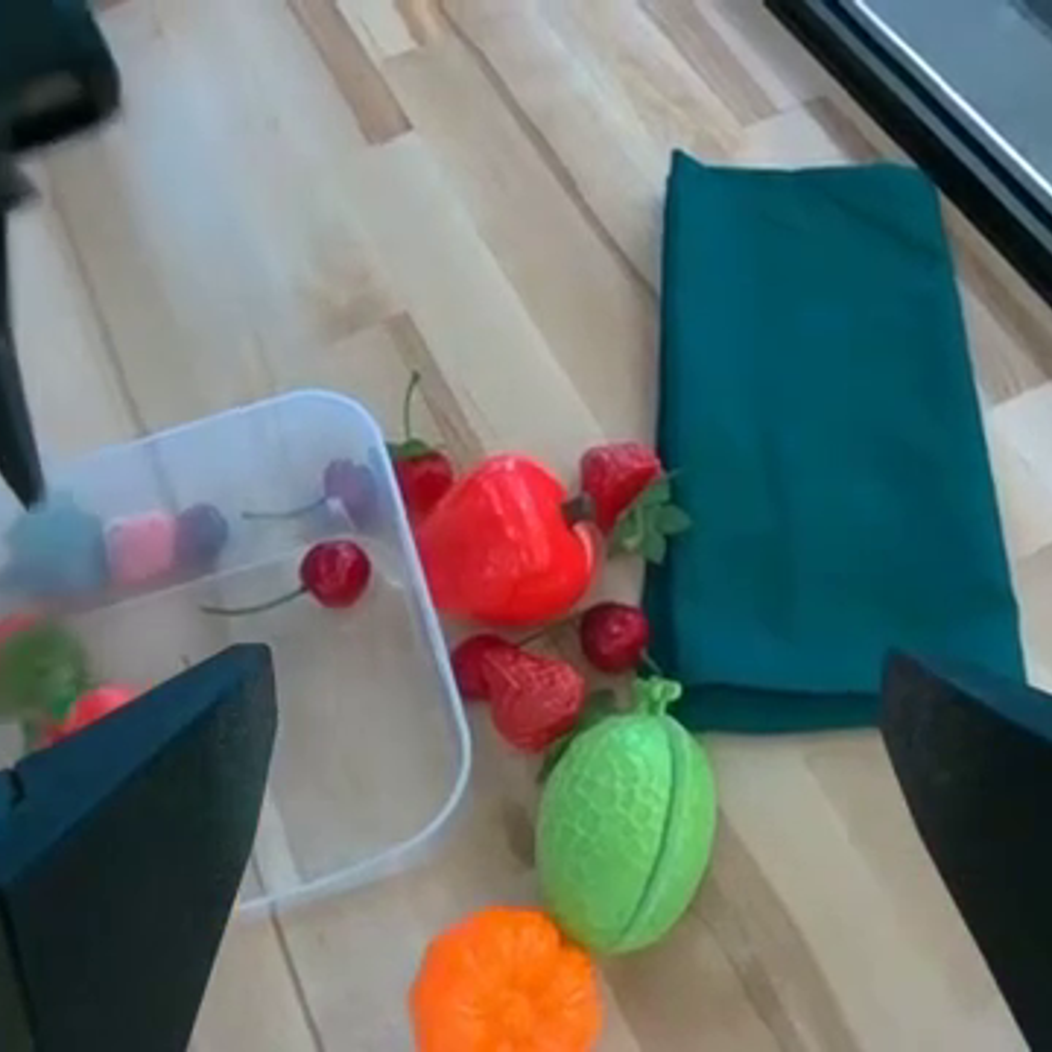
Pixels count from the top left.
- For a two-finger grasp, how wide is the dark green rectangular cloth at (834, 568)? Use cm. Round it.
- 12 cm
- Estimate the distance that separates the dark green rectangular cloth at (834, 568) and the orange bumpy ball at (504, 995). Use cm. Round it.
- 18 cm
